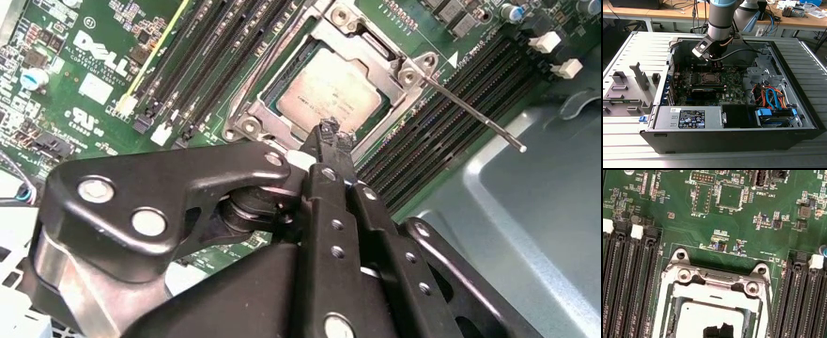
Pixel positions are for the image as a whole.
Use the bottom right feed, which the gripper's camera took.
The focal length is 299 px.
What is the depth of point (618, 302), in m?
0.20
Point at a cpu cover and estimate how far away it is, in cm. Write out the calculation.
Location: (711, 280)
Endpoints: (657, 304), (769, 324)
Apparent size = √((769 − 657)² + (324 − 304)²) = 114 px
True size ≈ 7.7 cm
Distance from the camera = focal length × true size ÷ apparent size = 299 × 7.7 ÷ 114 = 20.2 cm
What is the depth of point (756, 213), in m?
0.20
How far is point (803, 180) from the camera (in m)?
0.20
